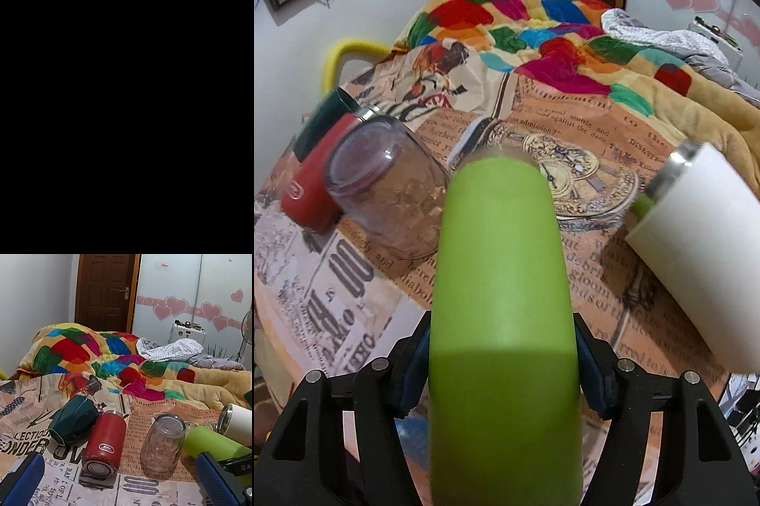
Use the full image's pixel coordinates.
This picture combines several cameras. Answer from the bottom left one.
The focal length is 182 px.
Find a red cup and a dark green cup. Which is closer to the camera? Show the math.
Red cup: pixel (104, 445), depth: about 26.7 cm
Dark green cup: pixel (72, 418), depth: about 31.0 cm
Comparison: 26.7 < 31.0
Answer: red cup
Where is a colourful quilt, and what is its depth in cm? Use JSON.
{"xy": [108, 353], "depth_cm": 94.5}
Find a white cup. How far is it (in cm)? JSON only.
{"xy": [243, 426], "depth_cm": 31.0}
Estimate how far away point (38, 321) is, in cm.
175.9
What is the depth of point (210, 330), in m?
1.881
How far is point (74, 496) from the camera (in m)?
0.245
